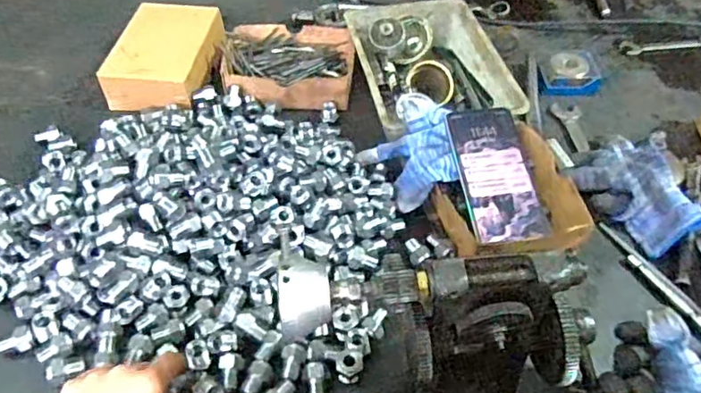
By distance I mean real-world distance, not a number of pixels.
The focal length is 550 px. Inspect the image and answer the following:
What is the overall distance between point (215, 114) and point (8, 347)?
33.3 cm

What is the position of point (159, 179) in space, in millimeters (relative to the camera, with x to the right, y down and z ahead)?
(-182, -16, 518)

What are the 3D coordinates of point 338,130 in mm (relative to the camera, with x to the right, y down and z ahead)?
(-15, -82, 683)

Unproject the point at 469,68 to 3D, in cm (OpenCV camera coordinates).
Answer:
(16.1, -17.4, 74.4)

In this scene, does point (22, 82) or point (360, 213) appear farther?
point (22, 82)

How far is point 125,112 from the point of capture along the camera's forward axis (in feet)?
2.30

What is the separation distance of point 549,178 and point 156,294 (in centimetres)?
42.5

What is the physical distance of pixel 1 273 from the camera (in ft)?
1.71

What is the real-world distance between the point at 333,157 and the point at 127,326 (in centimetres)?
27.1

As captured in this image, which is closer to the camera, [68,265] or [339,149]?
[68,265]

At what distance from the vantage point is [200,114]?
0.68 meters

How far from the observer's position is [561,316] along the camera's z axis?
0.39m

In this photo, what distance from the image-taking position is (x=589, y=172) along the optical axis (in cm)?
63.1

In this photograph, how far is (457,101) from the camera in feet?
2.26

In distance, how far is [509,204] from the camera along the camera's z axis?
57.1cm

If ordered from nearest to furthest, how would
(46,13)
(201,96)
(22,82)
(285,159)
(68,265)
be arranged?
(68,265) < (285,159) < (201,96) < (22,82) < (46,13)

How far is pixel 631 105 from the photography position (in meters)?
0.76

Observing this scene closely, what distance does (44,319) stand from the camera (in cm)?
48.9

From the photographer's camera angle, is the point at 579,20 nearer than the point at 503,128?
No

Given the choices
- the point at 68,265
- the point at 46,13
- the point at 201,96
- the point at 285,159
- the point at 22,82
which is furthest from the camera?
the point at 46,13

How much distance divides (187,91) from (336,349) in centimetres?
37.9

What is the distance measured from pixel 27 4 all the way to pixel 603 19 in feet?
3.10

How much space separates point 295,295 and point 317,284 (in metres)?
0.02
